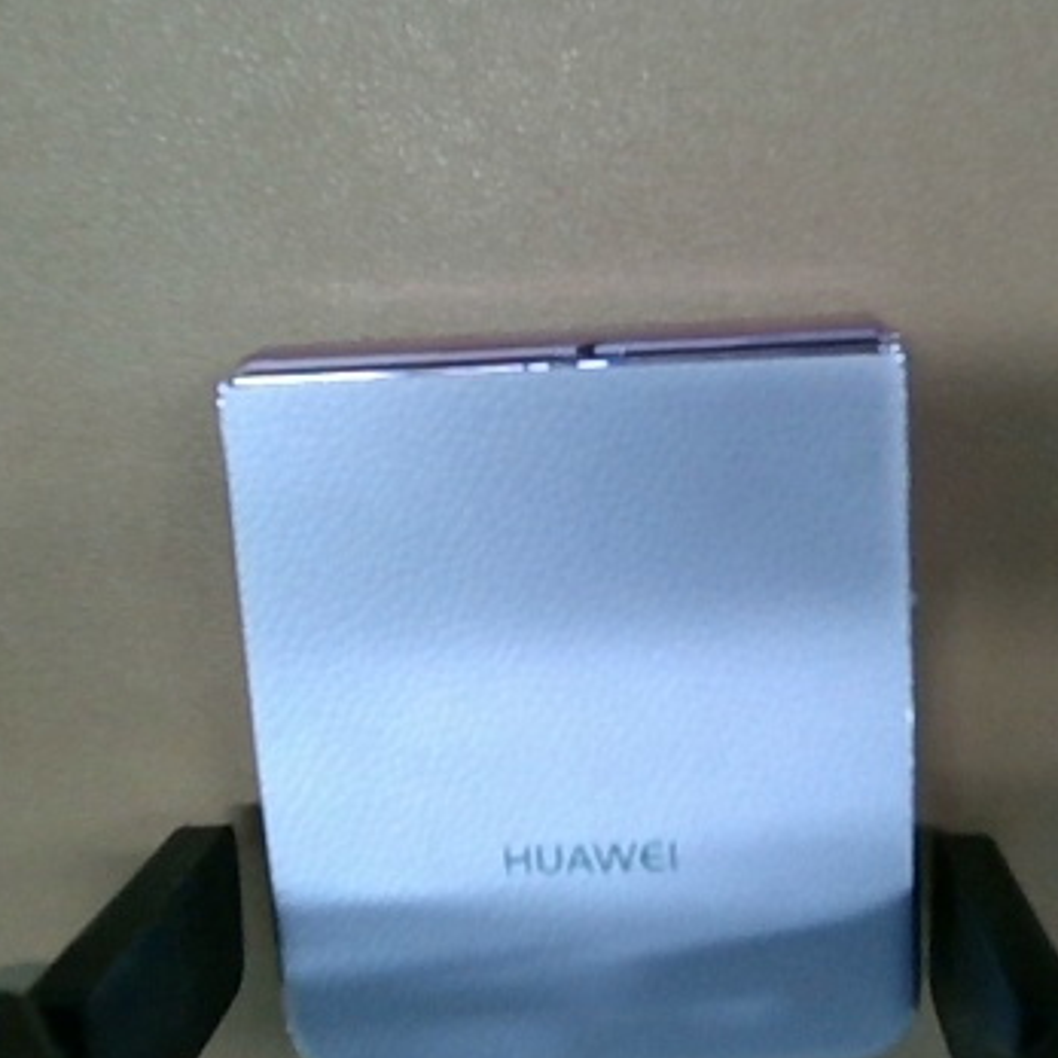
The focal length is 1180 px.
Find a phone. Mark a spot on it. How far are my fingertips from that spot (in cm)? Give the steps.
Where the fingertips would meet: pixel (597, 864), depth ~ 16.4 cm
Phone: pixel (580, 708), depth ~ 13.0 cm
Forward = object depth - fingertip depth = 13.0 - 16.4 = -3.4 cm
Right of the fingertips ~ 0.0 cm
Down from the fingertips ~ -3.0 cm
Distance = sqrt(forward**2 + right**2 + down**2) = sqrt((-3.4)**2 + 0.0**2 + (-3.0)**2) = 4.5 cm
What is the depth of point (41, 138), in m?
0.141
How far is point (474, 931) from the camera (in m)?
0.134
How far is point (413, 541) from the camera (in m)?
0.128
